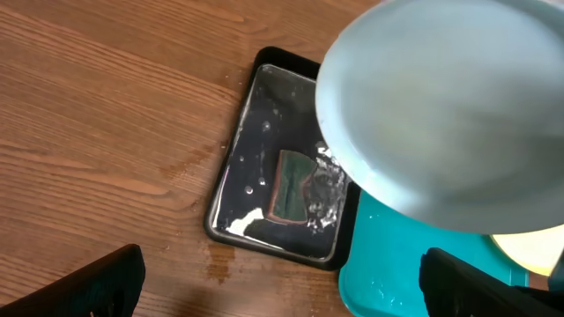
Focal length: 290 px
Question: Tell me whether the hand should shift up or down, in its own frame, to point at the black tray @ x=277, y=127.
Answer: down

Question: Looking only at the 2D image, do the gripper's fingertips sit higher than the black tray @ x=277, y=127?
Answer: no

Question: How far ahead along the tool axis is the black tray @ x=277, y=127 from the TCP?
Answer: 31.5 cm

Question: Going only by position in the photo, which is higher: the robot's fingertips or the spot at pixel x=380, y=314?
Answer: the robot's fingertips

